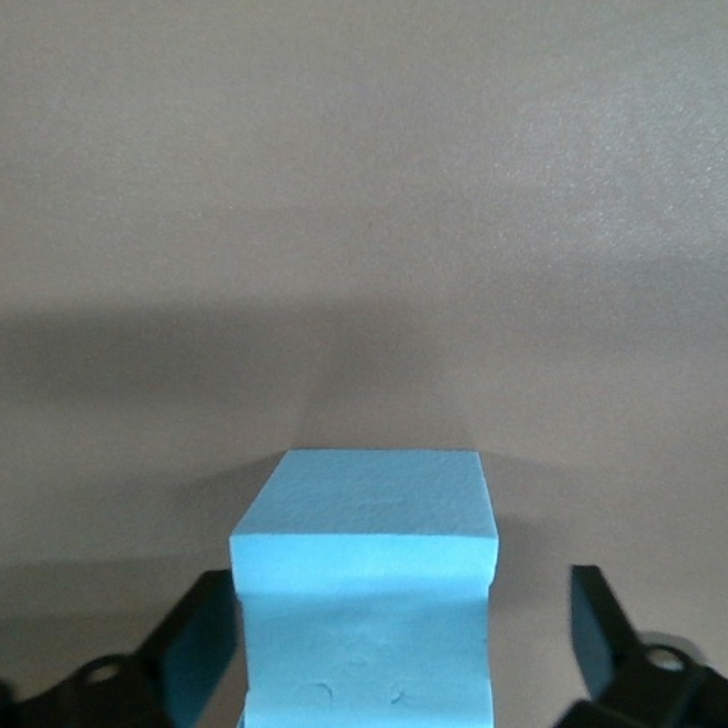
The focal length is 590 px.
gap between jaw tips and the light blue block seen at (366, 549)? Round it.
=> It's 4 cm.
